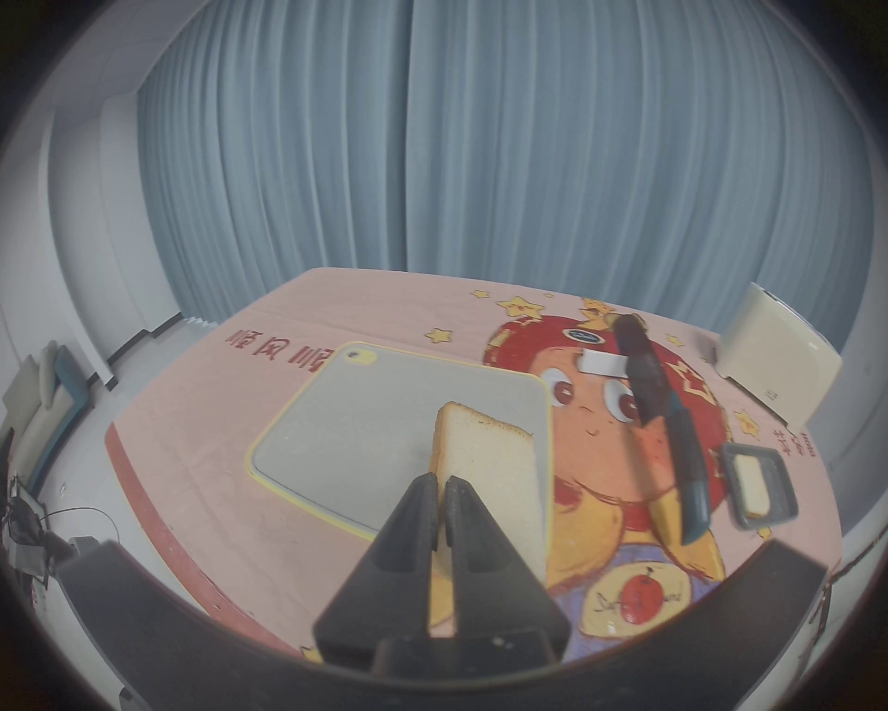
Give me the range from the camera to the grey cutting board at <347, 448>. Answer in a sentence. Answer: I'd say 7.5 inches.
